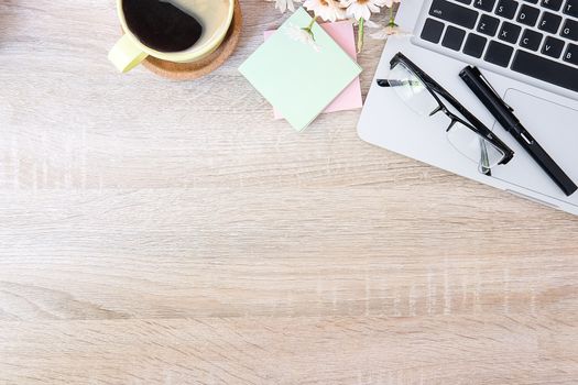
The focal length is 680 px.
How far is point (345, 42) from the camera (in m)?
0.764
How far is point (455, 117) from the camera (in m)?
0.743
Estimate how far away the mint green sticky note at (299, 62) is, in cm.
76.0
